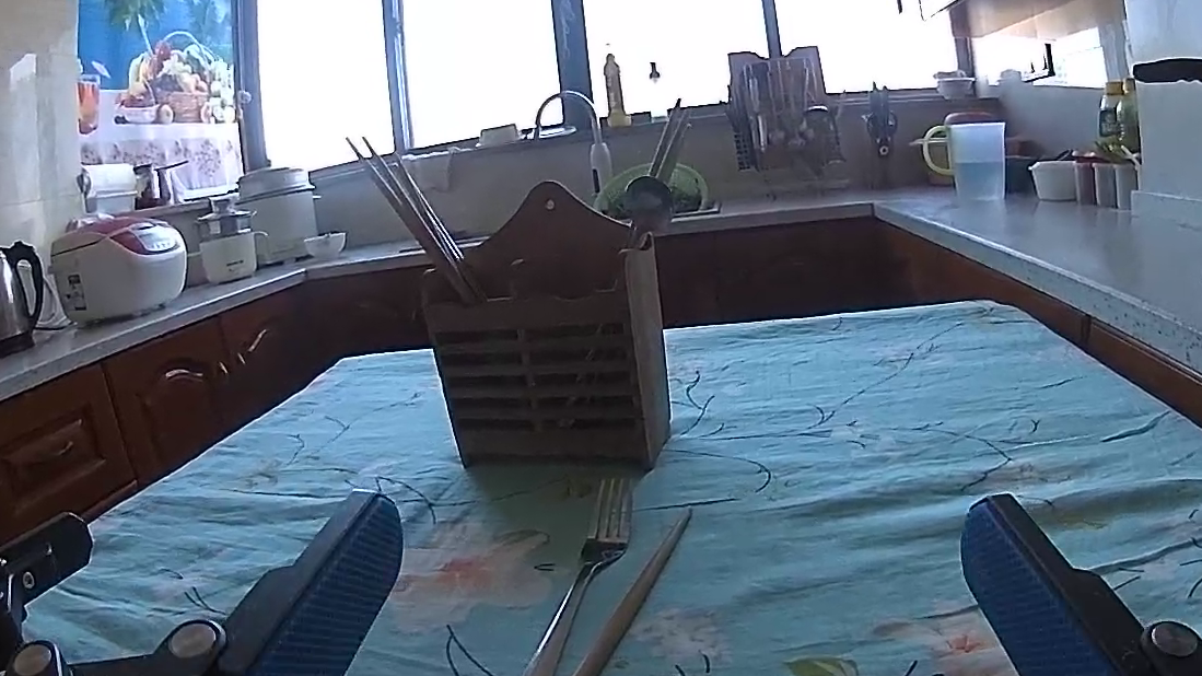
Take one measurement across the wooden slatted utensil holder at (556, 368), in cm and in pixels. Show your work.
Actual size: about 17.8 cm
Edge pixels: (529, 193), (557, 458)
Size in the image = sqrt((557 - 529)^2 + (458 - 193)^2) = 266 px
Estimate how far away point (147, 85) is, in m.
1.55
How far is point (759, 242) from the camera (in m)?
1.41
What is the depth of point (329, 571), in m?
0.08
